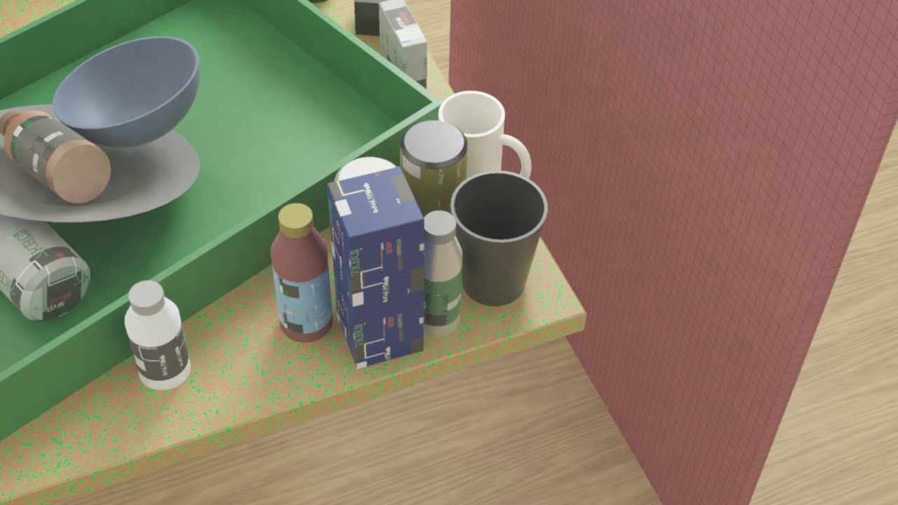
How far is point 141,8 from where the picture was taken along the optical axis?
1546 millimetres

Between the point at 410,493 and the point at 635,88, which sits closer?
the point at 635,88

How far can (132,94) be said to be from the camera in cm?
140.5

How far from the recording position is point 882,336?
227.6 centimetres

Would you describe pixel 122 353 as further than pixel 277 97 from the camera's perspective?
No

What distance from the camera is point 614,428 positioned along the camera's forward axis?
2143 mm

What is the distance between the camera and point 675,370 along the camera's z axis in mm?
1860

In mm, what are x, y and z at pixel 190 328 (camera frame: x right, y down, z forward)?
(-252, 74, 1279)

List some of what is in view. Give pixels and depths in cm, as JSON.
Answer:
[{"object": "bottle", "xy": [55, 155], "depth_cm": 123.9}]

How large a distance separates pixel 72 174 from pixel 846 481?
1369 millimetres

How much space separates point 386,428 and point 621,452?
38.0cm

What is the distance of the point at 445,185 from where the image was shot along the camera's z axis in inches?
50.51

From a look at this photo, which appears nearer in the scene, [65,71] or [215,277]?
[215,277]

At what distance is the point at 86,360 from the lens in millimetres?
1212

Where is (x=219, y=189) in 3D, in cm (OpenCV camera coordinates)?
(-24.4, -6.7, 139.6)

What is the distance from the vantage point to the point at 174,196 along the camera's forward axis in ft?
4.272

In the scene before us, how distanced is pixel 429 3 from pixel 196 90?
1568mm

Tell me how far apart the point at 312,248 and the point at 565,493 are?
1006 millimetres
